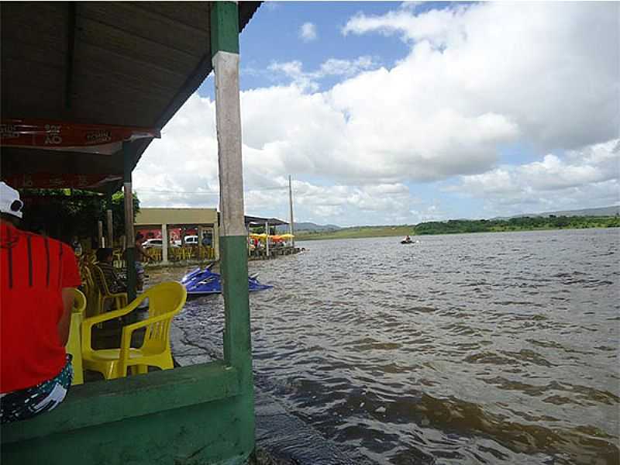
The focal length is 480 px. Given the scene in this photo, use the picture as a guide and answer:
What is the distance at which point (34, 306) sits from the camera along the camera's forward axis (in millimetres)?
1686

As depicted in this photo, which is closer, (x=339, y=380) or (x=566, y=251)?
(x=339, y=380)

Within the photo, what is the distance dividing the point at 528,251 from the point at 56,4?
38920 millimetres

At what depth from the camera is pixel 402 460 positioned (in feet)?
11.6

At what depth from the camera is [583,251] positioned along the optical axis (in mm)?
33625

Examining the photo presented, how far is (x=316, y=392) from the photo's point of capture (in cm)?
512

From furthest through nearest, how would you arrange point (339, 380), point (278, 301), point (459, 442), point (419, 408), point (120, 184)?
point (278, 301) → point (120, 184) → point (339, 380) → point (419, 408) → point (459, 442)

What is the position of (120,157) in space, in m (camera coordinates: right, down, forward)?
(-2.99, -1.18, 7.56)

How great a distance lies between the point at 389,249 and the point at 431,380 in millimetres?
55187

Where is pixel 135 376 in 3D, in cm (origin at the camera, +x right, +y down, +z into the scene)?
(-88, 72, 242)

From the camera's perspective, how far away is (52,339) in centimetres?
179

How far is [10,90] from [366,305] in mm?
9629

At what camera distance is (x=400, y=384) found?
556cm

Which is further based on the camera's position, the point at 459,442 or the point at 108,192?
the point at 108,192

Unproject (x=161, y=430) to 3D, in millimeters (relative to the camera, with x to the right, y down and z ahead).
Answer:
(-717, 957, 2320)

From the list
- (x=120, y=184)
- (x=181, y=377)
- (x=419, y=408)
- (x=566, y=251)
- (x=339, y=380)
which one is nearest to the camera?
(x=181, y=377)

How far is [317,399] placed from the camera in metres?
4.88

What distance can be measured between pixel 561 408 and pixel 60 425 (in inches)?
185

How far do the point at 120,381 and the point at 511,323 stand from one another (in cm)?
898

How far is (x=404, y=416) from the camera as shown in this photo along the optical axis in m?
4.50

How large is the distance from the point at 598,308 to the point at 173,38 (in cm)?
1137

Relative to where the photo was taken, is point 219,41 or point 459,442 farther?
point 459,442

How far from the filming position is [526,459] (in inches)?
147
